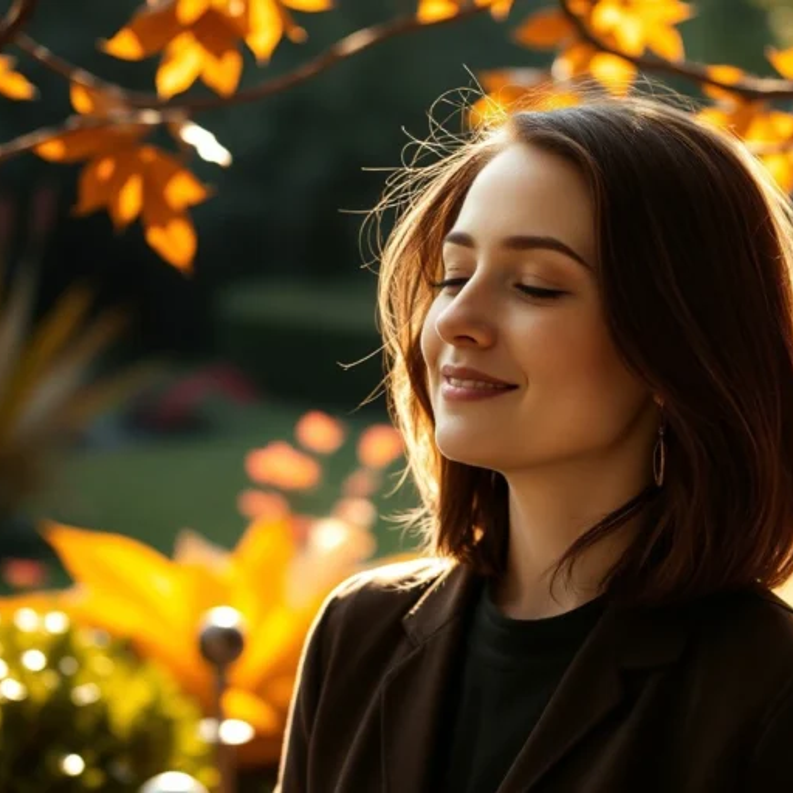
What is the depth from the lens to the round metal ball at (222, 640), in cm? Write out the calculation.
Edges: (221, 605), (221, 668)
Real span parallel to the image plane ≈ 7.8 cm
Apparent span = 668 - 605 = 63 px
Focal length ≈ 3240 px
Distance = focal length · real span / apparent span = 3240 · 7.8 / 63 = 401.1 cm
